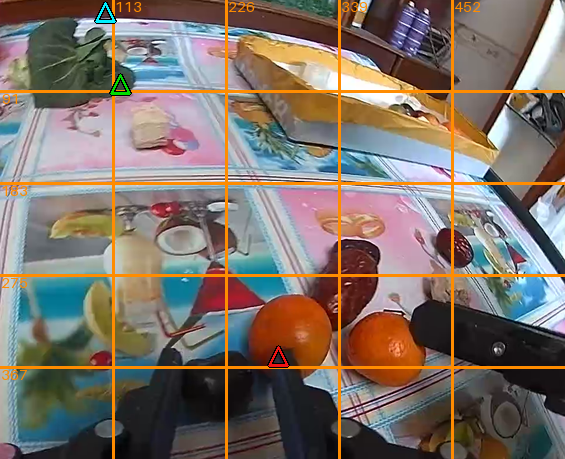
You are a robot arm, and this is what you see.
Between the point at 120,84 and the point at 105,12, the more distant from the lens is the point at 105,12.
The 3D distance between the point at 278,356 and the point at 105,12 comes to 118.8 cm.
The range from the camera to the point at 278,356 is 11.2 cm.
